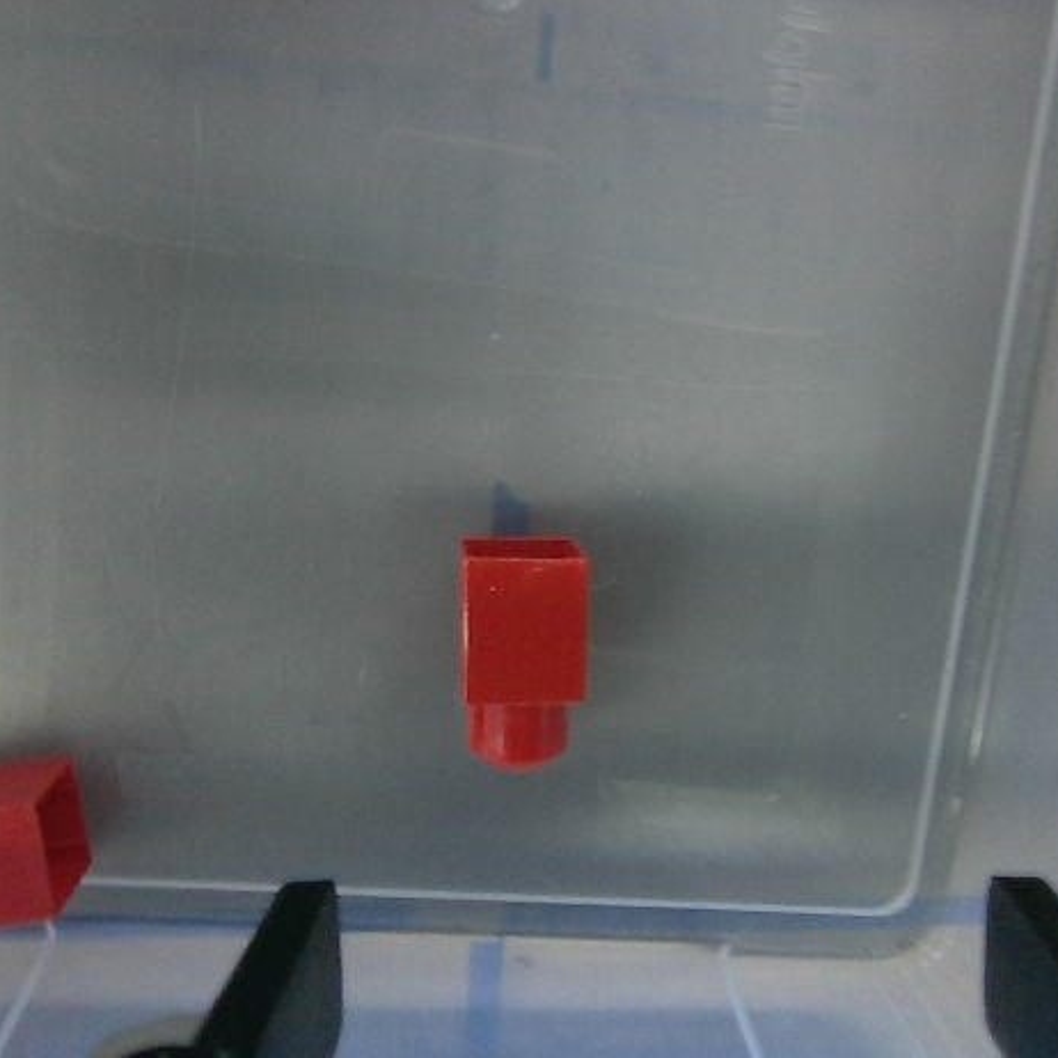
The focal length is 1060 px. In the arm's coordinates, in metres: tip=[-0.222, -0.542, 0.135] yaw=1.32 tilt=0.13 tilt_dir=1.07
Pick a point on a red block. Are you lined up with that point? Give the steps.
Red block: at (527, 681)
Spot straight below the gripper: (580, 686)
Offset right in the picture ~ -0.013 m
Offset up in the picture ~ 0.002 m
Picture right, in the arm's axes = (cos(yaw), sin(yaw)) = (cos(1.32), sin(1.32)) = (0.248, 0.969)
Picture up, in the arm's axes = (-sin(yaw), cos(yaw)) = (-0.969, 0.248)
Move = offset right * picture right + offset up * picture up = -0.013 * (0.248, 0.969) + 0.002 * (-0.969, 0.248) = (-0.005, -0.012) m
Goal = tip + move = (-0.222, -0.542) + (-0.005, -0.012) = (-0.227, -0.554) m
Distance to move = sqrt((-0.005)**2 + (-0.012)**2) = 0.013 m
Lined up (within 0.02 m)? 0.013 < 0.02, so yes
